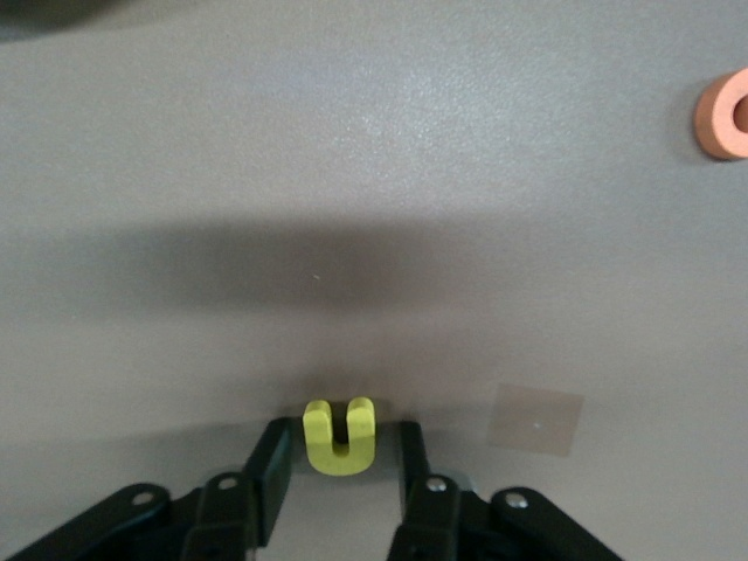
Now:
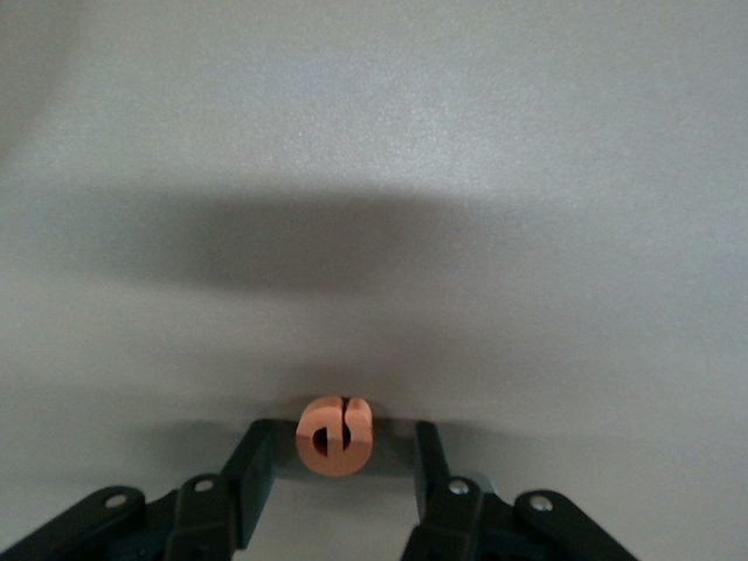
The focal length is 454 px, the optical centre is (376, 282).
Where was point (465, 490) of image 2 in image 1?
on the gripper
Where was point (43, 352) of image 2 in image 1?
[401, 98]
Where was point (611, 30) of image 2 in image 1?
out of view
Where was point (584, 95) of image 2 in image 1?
out of view
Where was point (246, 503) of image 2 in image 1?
on the gripper
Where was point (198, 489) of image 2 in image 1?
on the gripper
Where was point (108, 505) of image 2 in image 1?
on the gripper
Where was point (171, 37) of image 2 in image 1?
out of view
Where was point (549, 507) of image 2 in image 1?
on the gripper
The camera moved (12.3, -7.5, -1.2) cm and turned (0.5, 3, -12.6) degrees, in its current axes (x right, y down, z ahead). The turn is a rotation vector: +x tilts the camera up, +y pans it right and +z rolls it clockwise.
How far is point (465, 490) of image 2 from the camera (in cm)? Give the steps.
Match in image 1: it moves with the camera, so can't triangulate
Depth by eye ≈ 11.3 cm
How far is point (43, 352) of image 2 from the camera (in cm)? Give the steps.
Match in image 1: (401, 98)
Lens distortion: small
With the camera's turn undone = (401, 98) rotated by (-0.5, -3, 12.6) degrees = (416, 110)
Disparity in x = 416 - 43 = 373 px
Pixels from centre = 416 - 376 = 40 px
Depth = (focal length × move right - pixels from centre × move ahead) / disparity = (454 × 12.3 - 40 × (-1.2)) / 373 = (5584.2 - (-48)) / 373 = 5632.2 / 373 = 15.1 cm
